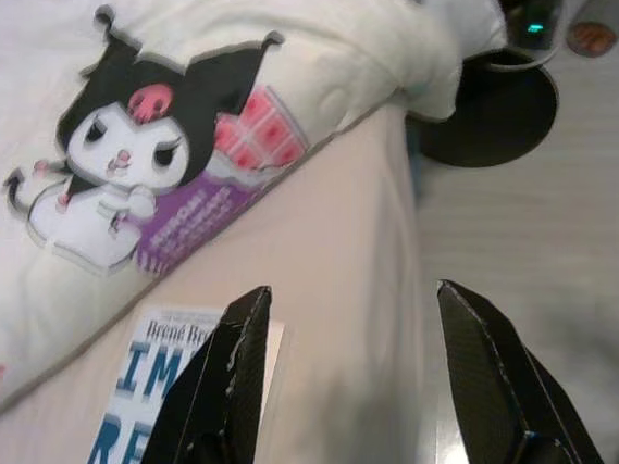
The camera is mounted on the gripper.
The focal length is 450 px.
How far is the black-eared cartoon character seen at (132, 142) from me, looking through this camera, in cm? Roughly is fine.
About 37 cm.
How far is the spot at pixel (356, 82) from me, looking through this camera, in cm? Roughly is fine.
About 41 cm.
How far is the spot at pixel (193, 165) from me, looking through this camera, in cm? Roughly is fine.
About 37 cm.
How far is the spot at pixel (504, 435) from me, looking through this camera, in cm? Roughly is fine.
About 7 cm.
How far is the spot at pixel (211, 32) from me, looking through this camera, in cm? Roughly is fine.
About 40 cm.
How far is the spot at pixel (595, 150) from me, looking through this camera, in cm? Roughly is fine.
About 85 cm.
